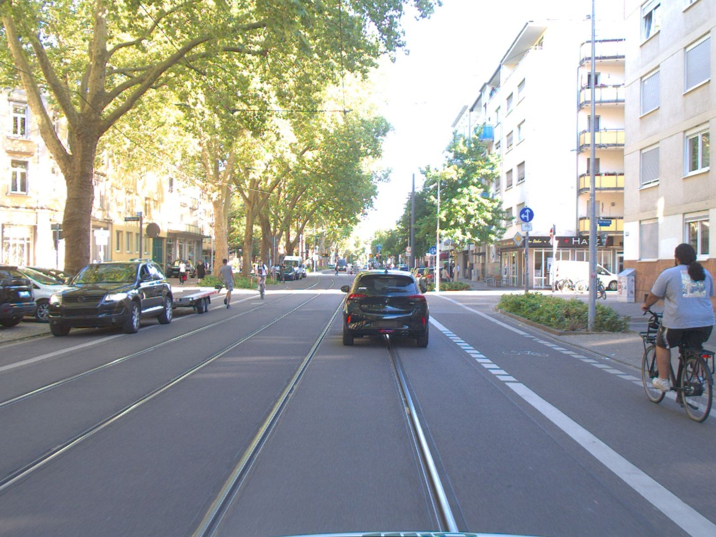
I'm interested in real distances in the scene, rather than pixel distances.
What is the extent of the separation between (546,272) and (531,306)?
2677cm

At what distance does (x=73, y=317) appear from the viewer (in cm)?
1641

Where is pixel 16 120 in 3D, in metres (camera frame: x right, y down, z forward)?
(-23.37, -9.65, 50.24)

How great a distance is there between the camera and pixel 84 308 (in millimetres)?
16452

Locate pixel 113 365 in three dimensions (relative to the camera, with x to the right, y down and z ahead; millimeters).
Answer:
(-3774, 1438, 11318)

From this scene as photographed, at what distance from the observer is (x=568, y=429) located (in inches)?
281

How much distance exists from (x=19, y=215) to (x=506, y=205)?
113ft

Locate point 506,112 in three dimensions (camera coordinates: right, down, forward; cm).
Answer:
(1178, -1179, 5670)

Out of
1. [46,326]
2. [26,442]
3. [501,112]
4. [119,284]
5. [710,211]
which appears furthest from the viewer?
[501,112]

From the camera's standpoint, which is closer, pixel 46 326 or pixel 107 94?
pixel 46 326

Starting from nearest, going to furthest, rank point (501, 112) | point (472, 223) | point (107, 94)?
point (107, 94) → point (472, 223) → point (501, 112)

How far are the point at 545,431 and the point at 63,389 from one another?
5884mm

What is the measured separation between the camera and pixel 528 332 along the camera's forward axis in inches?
742

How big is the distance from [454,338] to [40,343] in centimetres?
899

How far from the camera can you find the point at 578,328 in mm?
18607

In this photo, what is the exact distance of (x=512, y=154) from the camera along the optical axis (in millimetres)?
54216

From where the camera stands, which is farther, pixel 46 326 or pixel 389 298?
pixel 46 326

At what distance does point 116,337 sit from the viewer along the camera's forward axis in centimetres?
1643

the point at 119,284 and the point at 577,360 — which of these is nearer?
the point at 577,360

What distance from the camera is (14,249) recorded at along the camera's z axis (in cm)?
4691

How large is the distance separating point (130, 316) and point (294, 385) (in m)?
8.85

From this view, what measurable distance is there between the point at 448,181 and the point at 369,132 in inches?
384

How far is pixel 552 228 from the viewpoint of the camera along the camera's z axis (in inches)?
1725
